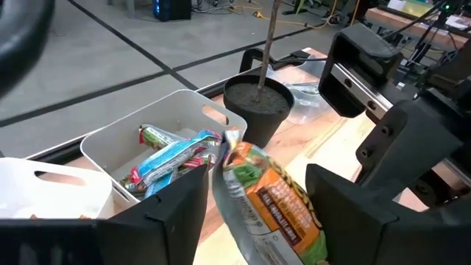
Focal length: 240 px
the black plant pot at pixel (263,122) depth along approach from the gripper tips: 10.6 inches
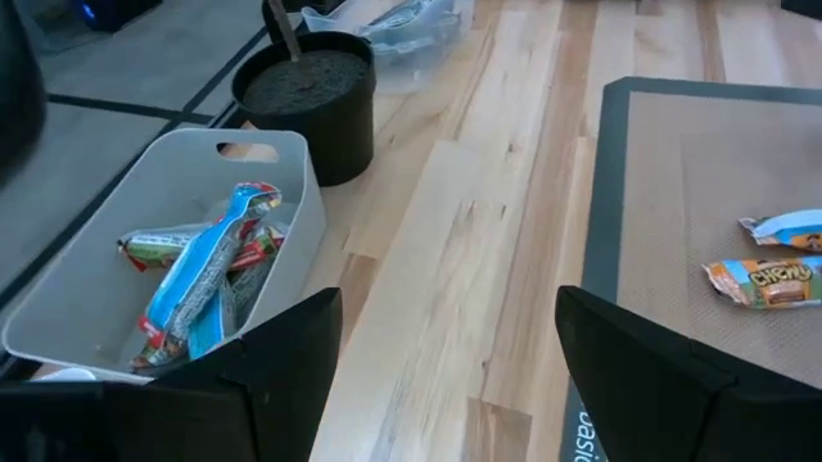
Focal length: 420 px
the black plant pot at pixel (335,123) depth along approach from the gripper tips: 9.9 inches
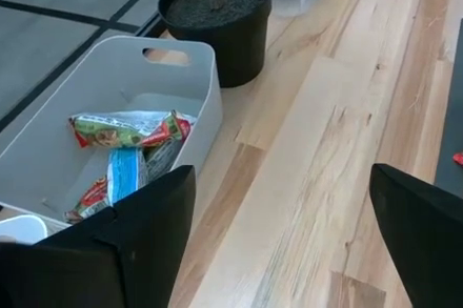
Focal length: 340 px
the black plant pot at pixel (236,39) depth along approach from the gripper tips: 10.1 inches
